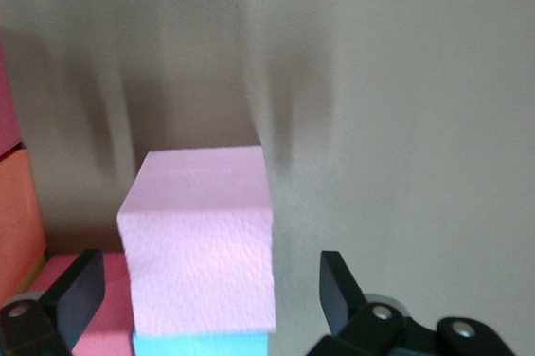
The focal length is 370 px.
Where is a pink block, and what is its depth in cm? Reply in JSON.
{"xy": [199, 253], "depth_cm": 13.9}
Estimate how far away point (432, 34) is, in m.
0.174
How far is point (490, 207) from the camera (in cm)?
20.6
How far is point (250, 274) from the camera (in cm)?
14.2
